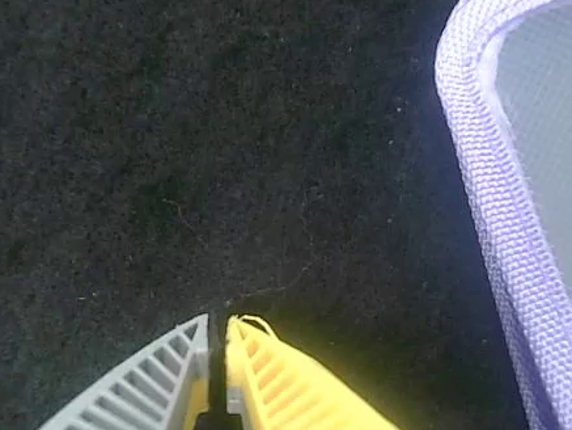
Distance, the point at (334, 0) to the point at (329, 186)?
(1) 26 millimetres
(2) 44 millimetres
2
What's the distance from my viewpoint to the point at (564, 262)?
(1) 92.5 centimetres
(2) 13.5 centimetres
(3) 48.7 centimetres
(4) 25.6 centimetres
2
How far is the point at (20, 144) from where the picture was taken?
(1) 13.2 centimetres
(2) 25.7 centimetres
1
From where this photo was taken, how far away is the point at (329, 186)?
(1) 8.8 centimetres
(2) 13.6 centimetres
2
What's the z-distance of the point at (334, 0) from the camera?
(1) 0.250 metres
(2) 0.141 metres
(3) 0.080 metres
2
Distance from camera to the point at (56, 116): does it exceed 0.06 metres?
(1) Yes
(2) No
1
